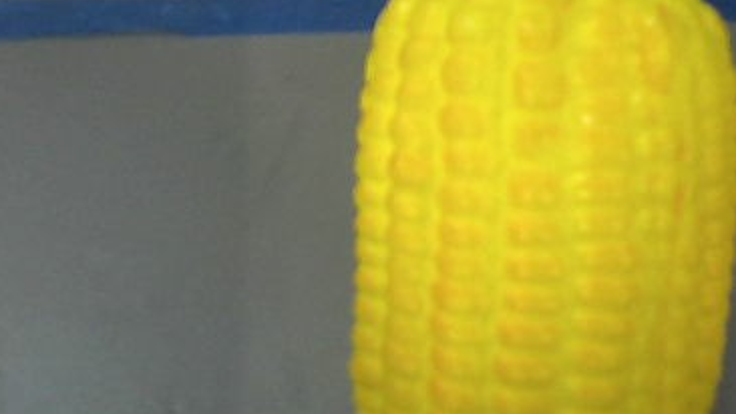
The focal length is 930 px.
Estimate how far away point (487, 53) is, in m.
0.115
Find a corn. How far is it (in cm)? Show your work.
Position in the image: (547, 197)
Edge pixels: (356, 255), (732, 262)
Apparent span = √((732 - 356)² + (262 - 255)²) = 376 px
True span ≈ 4.9 cm
Depth = focal length × true span / apparent span = 930 × 4.9 / 376 = 12.1 cm
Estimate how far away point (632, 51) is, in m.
0.114
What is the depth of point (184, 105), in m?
0.216
